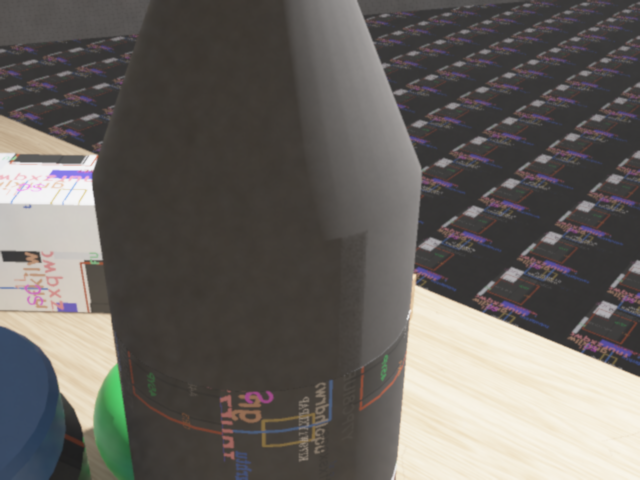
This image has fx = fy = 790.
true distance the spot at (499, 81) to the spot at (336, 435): 264 cm
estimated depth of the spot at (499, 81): 269 cm
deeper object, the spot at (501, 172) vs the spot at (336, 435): the spot at (501, 172)
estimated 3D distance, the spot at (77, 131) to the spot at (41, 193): 193 cm
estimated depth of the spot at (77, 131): 226 cm
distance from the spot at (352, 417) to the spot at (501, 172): 194 cm
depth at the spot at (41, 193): 42 cm
